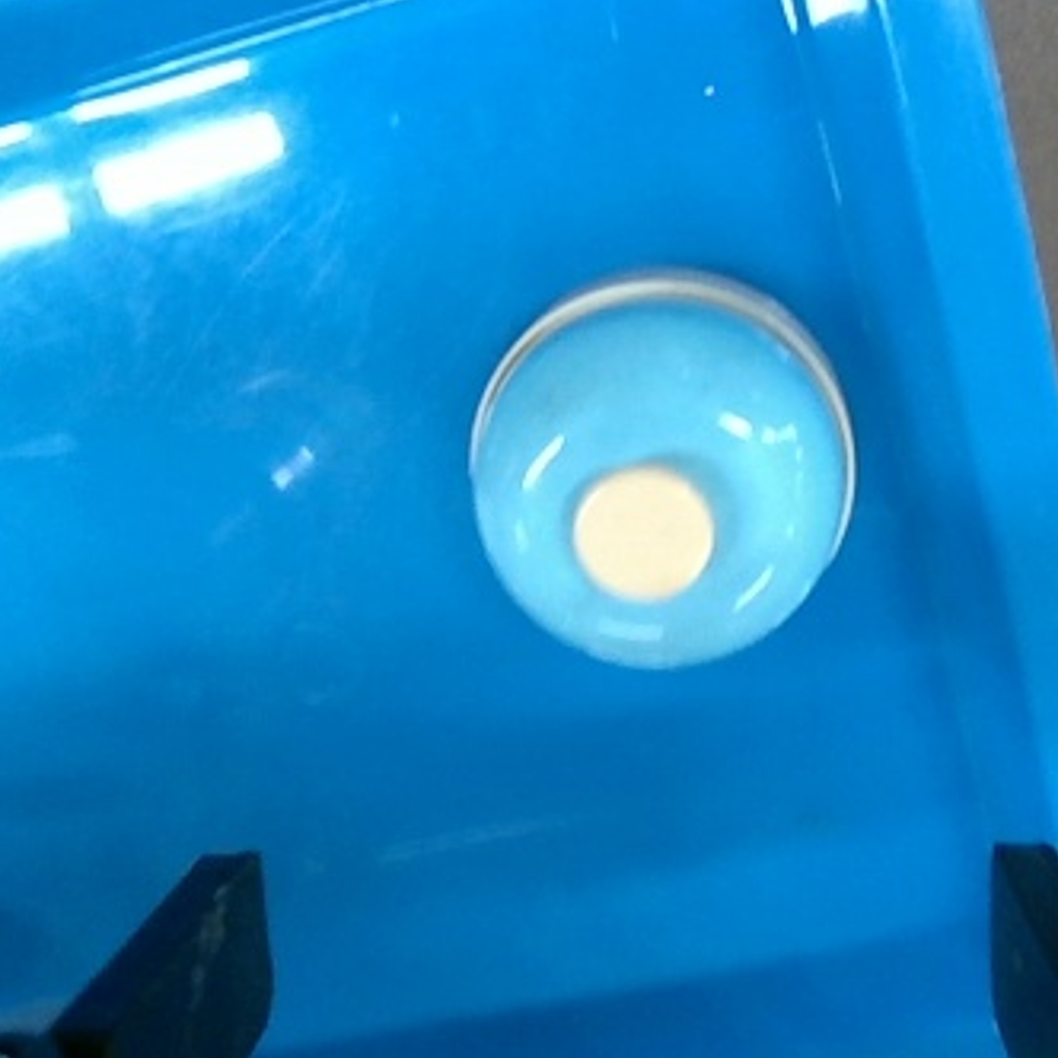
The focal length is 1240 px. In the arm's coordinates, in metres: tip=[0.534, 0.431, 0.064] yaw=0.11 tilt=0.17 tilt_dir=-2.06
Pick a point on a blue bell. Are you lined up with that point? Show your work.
Blue bell: pixel (661, 470)
Where the gripper would land: (678, 661)
Offset right in the image: about 0.002 m
Offset up in the image: about 0.049 m
Image right, in the arm's axes = (cos(yaw), sin(yaw)) = (cos(0.11), sin(0.11)) = (0.994, 0.110)
Image up, in the arm's axes = (-sin(yaw), cos(yaw)) = (-0.110, 0.994)
Move = offset right * image right + offset up * image up = 0.002 * (0.994, 0.110) + 0.049 * (-0.110, 0.994) = (-0.003, 0.049) m
Target = tip + move = (0.534, 0.431) + (-0.003, 0.049) = (0.531, 0.480) m
Distance to move = sqrt((-0.003)^2 + 0.049^2) = 0.049 m
Lined up (within 0.02 m)? 0.049 >= 0.02, so no
